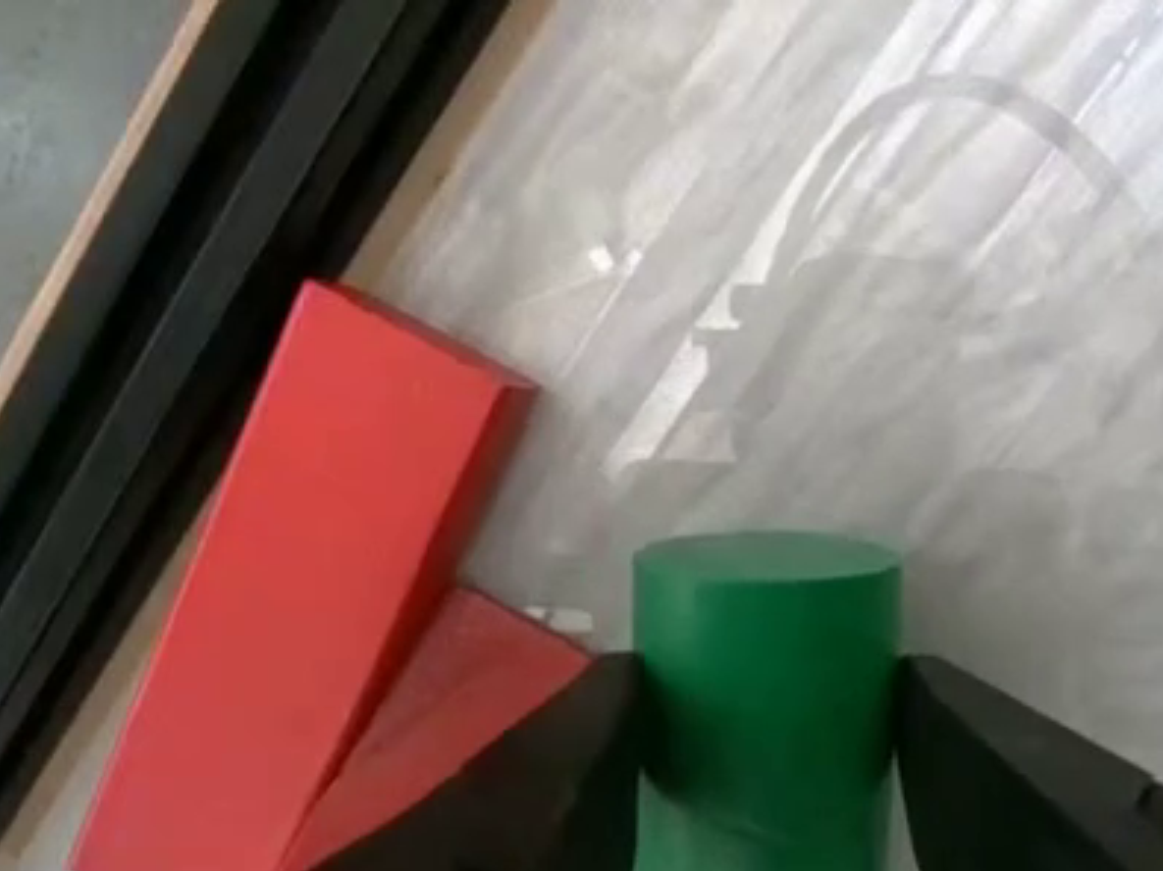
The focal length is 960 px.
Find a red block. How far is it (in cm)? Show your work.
Position in the image: (387, 410)
Opposite edges: (189, 573), (401, 661)
Span in pixels = √((401 − 189)² + (661 − 573)²) = 230 px
Physical span ≈ 2.9 cm
Depth = focal length × physical span ÷ span in pixels = 960 × 2.9 ÷ 230 = 12.1 cm
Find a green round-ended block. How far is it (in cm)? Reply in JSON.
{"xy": [766, 607], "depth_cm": 9.1}
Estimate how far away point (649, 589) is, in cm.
9.9
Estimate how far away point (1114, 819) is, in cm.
6.7
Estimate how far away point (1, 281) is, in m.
0.130
